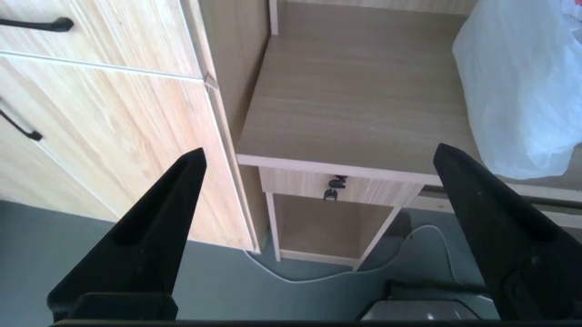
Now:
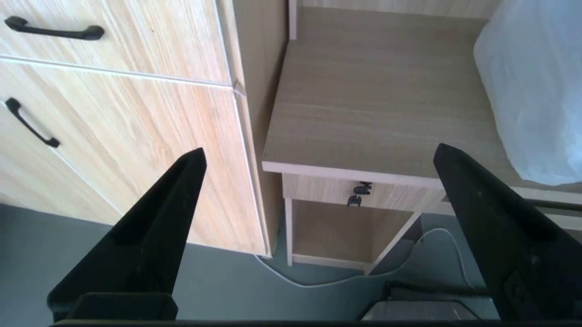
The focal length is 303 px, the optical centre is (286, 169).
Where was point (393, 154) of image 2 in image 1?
[367, 148]
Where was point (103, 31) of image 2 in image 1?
[72, 23]
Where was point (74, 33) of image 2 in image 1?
[43, 24]
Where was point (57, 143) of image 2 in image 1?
[39, 137]
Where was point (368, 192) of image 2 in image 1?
[343, 185]
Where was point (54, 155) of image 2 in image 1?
[38, 149]
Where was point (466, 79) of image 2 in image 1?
[446, 74]
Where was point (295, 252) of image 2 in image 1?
[282, 247]
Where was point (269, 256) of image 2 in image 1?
[258, 252]
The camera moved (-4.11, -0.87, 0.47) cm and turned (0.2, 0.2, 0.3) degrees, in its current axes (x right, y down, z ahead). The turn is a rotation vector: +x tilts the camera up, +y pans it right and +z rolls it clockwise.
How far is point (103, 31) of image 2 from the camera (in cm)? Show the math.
In image 1: (72, 23)
Lens distortion: small
With the camera's turn undone = (72, 23) rotated by (-0.2, -0.2, -0.3) degrees = (70, 25)
Disparity in x = 70 − 103 = -33 px
Pixels from centre = 70 − 286 = -216 px
Depth = (focal length × move right − pixels from centre × move ahead) / disparity = (303 × (-4.11) − (-216) × 0.47) / (-33) = (-1245.33 − (-101.52)) / (-33) = -1143.81 / (-33) = 34.7 cm
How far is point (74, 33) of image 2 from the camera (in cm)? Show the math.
In image 1: (43, 24)
Lens distortion: small
With the camera's turn undone = (43, 24) rotated by (-0.2, -0.2, -0.3) degrees = (41, 26)
Disparity in x = 41 − 74 = -33 px
Pixels from centre = 41 − 286 = -245 px
Depth = (focal length × move right − pixels from centre × move ahead) / disparity = (303 × (-4.11) − (-245) × 0.47) / (-33) = (-1245.33 − (-115.15)) / (-33) = -1130.18 / (-33) = 34.2 cm
